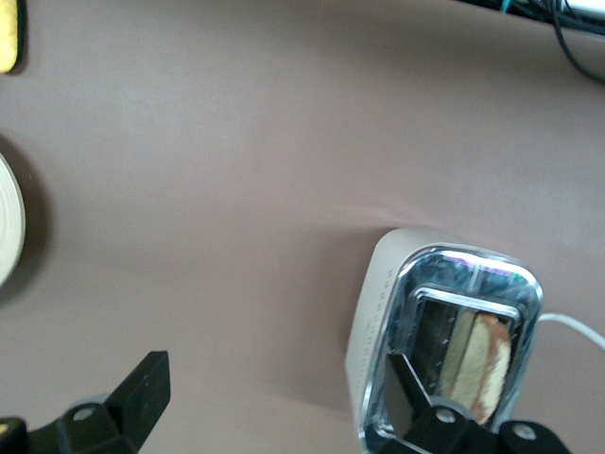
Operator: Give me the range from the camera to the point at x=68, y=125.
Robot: 53.4 cm
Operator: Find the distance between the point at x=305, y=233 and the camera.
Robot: 54.1 cm
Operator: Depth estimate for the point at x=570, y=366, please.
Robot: 55.3 cm
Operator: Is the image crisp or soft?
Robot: Somewhat soft and grainy
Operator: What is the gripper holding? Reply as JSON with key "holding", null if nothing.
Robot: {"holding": null}
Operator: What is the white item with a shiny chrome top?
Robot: A toaster
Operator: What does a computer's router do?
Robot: A router passes data between networks, such as a home network and the internet.
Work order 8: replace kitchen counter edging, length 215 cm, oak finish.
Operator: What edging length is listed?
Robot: The listed edging length is 215 cm.
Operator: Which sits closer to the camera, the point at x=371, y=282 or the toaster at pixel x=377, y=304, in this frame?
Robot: the toaster at pixel x=377, y=304
